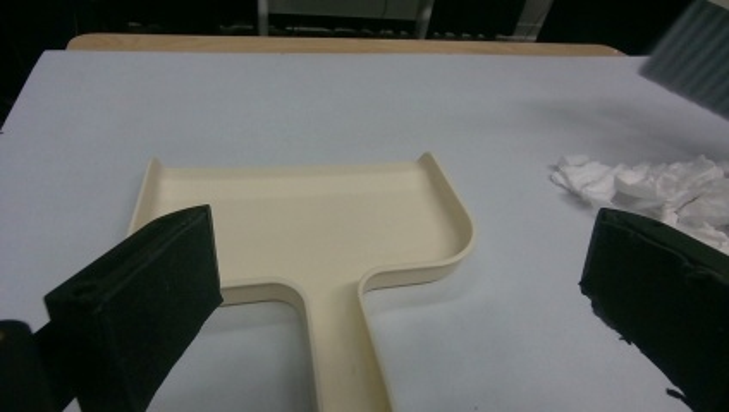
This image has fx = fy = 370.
Which is further off, the surface at (346, 31) or the surface at (410, 213)? Return JSON.
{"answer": "surface at (346, 31)"}
Which lies at a shorter distance from the camera: the paper at (654, 189) or the surface at (208, 90)? Return JSON.
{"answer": "paper at (654, 189)"}
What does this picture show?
It shows a cream dustpan-like object on a white table between two black gripper fingers, with some crumpled white tissue or paper off to the right.
What's the z-distance of the surface at (308, 229) from the camera in cm? Return JSON.
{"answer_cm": 21.3}
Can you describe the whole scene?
A cream-coloured plastic dustpan-like object with a wide, shallow pan and a handle lies on a white tabletop, between two black gripper fingers. Crumpled white paper or tissue sits on the right side of the table, and part of a grey ridged object shows in the upper right corner. The background beyond the table's wooden edge is dark.
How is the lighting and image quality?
Somewhat dim and slightly soft, but clear enough.
Taking depth into account, what's the distance between the paper at (654, 189) and the surface at (346, 31) in cm? Return JSON.
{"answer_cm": 202.9}
